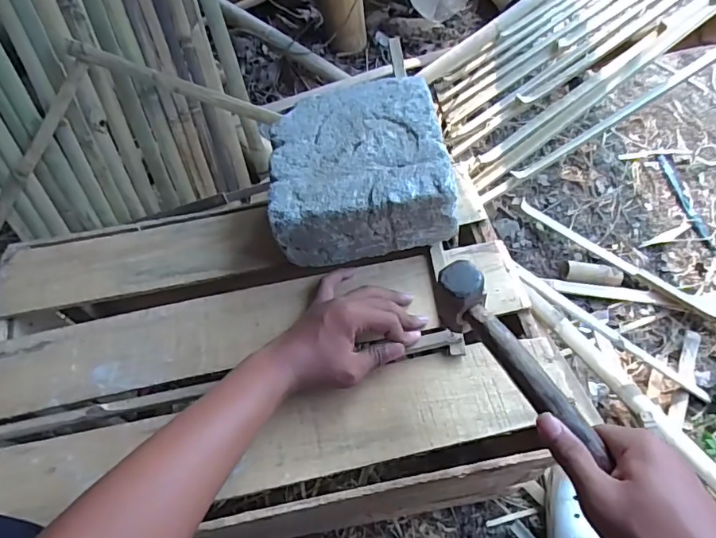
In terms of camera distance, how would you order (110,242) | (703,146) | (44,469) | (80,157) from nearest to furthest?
(44,469), (110,242), (80,157), (703,146)

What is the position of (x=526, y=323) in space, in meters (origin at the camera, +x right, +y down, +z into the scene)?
(0.181, 0.059, 0.529)

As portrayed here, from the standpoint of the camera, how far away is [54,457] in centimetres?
48.1

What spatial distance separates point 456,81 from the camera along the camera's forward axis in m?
1.136

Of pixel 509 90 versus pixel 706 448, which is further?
pixel 509 90

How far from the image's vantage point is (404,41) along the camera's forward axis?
120.7 cm

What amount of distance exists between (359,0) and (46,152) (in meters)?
0.746

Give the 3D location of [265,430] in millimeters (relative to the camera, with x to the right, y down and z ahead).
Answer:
(-91, 159, 485)

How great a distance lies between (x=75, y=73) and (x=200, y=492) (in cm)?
71.5

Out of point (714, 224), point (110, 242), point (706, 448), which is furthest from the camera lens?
point (714, 224)

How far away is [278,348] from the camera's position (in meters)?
0.462

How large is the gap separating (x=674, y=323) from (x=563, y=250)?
0.226m

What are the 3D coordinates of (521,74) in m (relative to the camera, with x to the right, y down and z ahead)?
(0.337, -0.400, 1.013)

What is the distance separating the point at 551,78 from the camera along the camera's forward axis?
0.927 meters

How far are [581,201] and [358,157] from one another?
66.6 centimetres

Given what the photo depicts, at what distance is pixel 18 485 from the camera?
462 mm

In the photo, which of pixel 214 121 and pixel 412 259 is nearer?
pixel 412 259

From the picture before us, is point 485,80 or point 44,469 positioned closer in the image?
point 44,469

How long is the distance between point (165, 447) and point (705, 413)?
0.845 metres

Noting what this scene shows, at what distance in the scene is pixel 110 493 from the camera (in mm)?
325

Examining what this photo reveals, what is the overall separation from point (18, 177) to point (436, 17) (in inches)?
39.00

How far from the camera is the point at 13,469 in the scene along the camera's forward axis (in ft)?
1.542

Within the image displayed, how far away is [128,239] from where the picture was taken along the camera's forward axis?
60.7 cm
